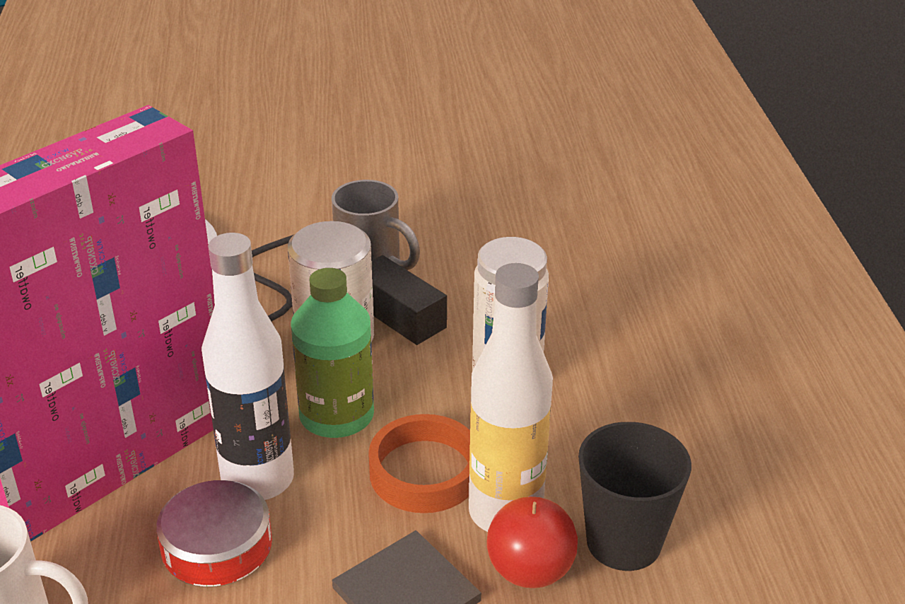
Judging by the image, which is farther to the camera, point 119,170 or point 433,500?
point 433,500

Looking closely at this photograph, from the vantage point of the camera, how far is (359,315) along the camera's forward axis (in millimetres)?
1021

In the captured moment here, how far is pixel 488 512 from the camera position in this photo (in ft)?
3.177

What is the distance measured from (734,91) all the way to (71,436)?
976mm

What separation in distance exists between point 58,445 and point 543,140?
0.733m

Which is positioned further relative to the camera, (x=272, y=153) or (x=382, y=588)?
(x=272, y=153)

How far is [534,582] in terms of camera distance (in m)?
0.910

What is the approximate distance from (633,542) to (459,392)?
9.83 inches

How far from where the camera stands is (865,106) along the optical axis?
301.8cm

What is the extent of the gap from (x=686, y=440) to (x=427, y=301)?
268mm

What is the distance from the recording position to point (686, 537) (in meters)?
0.979

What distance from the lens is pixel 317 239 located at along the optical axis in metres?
1.111

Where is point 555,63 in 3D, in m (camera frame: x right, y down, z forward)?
(0.136, -0.314, 1.639)

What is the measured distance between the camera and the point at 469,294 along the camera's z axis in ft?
4.040

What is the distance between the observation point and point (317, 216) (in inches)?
52.85

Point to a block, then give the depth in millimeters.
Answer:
(406, 301), 1155 millimeters

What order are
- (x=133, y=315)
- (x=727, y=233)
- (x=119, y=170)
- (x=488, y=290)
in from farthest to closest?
(x=727, y=233)
(x=488, y=290)
(x=133, y=315)
(x=119, y=170)

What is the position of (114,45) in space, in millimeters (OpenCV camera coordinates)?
(-454, -344, 1671)
